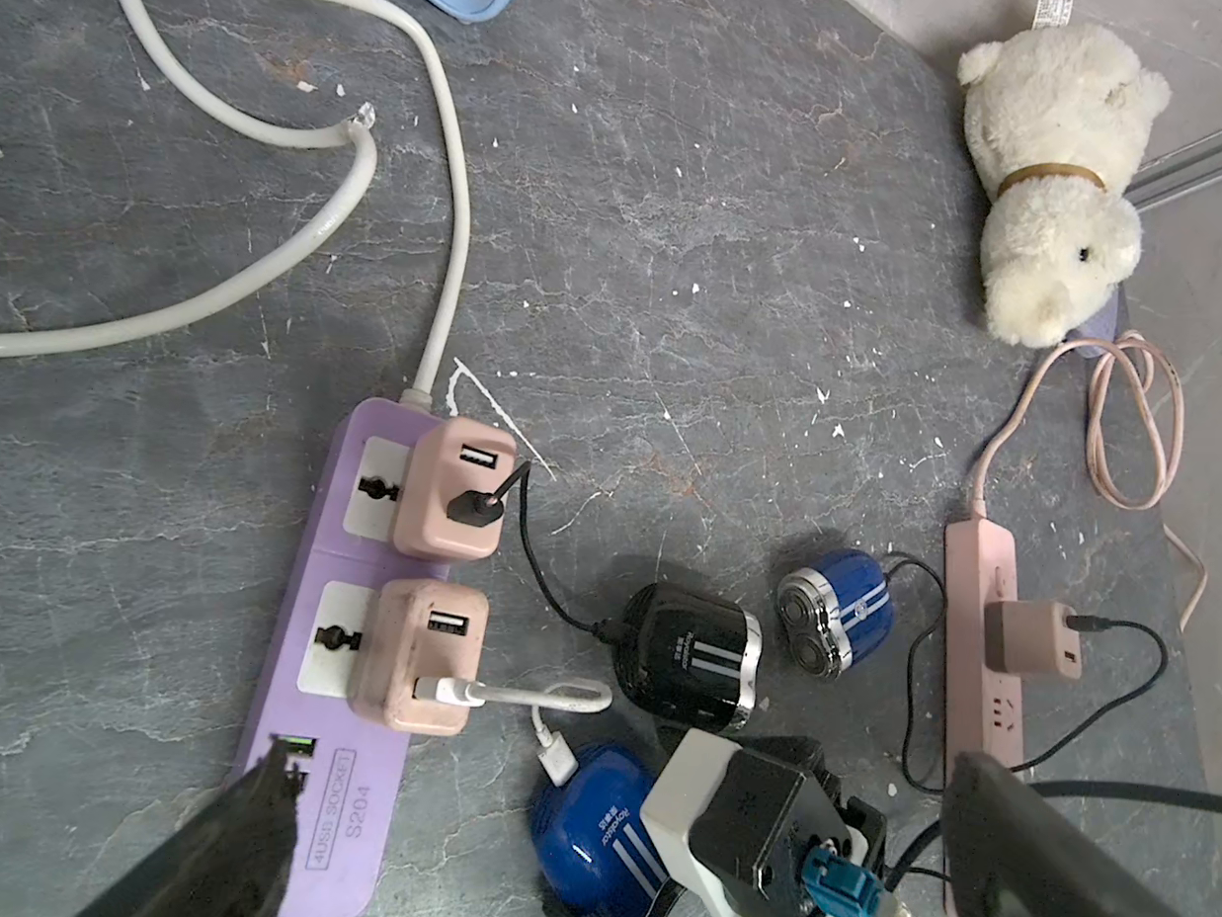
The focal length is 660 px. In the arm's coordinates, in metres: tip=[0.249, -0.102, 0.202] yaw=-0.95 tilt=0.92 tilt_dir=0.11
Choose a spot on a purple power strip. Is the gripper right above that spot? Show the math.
Purple power strip: pixel (350, 562)
Where the gripper would land: (404, 726)
Gap right in the picture ≈ -0.011 m
Gap up in the picture ≈ 0.046 m
Picture right, in the arm's axes = (cos(yaw), sin(yaw)) = (cos(-0.95), sin(-0.95)) = (0.582, -0.813)
Picture up, in the arm's axes = (-sin(yaw), cos(yaw)) = (0.813, 0.582)
Move = gap right × picture right + gap up × picture up = -0.011 × (0.582, -0.813) + 0.046 × (0.813, 0.582) = (0.031, 0.036) m
New position = tip + move = (0.249, -0.102) + (0.031, 0.036) = (0.280, -0.066) m
Distance to move = √(0.031² + 0.036²) = 0.048 m
Lined up (within 0.02 m)? 0.048 ≥ 0.02, so no
